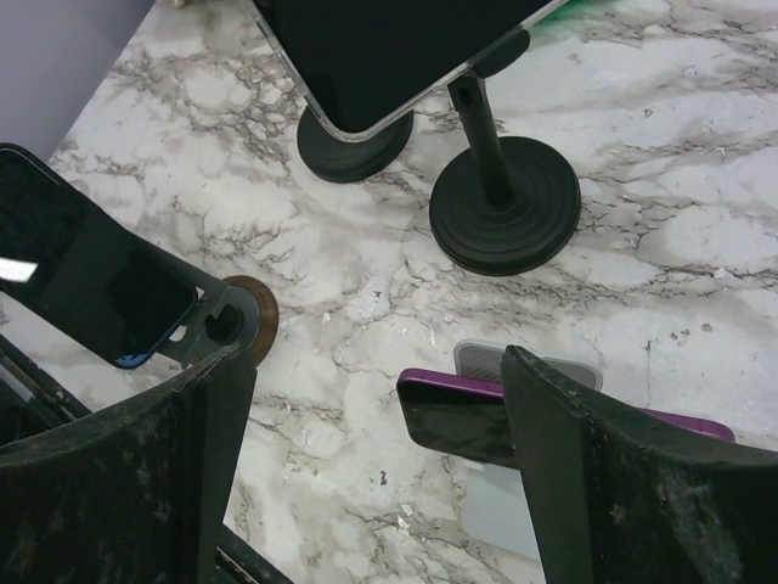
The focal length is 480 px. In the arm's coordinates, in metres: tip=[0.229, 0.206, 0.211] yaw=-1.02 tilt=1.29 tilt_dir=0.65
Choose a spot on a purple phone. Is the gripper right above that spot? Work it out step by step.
Purple phone: at (455, 414)
Going straight down, the gripper lands at: (447, 406)
Error right in the picture ≈ 0.002 m
Error up in the picture ≈ -0.002 m
Picture right, in the arm's axes = (cos(yaw), sin(yaw)) = (cos(-1.02), sin(-1.02)) = (0.523, -0.852)
Picture up, in the arm's axes = (-sin(yaw), cos(yaw)) = (0.852, 0.523)
Move = error right × picture right + error up × picture up = 0.002 × (0.523, -0.852) + (-0.002) × (0.852, 0.523) = (-0.001, -0.003) m
New position = tip + move = (0.229, 0.206) + (-0.001, -0.003) = (0.228, 0.203) m
Distance to move = √((-0.001)² + (-0.003)²) = 0.003 m
Lined up (within 0.02 m)? 0.003 < 0.02, so yes
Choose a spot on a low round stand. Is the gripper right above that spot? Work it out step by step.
Low round stand: at (336, 161)
Going straight down, the gripper lands at: (447, 406)
Error right in the picture ≈ -0.104 m
Error up in the picture ≈ 0.232 m
Picture right, in the arm's axes = (cos(yaw), sin(yaw)) = (cos(-1.02), sin(-1.02)) = (0.523, -0.852)
Picture up, in the arm's axes = (-sin(yaw), cos(yaw)) = (0.852, 0.523)
Move = error right × picture right + error up × picture up = -0.104 × (0.523, -0.852) + 0.232 × (0.852, 0.523) = (0.143, 0.210) m
New position = tip + move = (0.229, 0.206) + (0.143, 0.210) = (0.372, 0.416) m
Distance to move = √(0.143² + 0.210²) = 0.254 m
Lined up (within 0.02 m)? 0.254 ≥ 0.02, so no
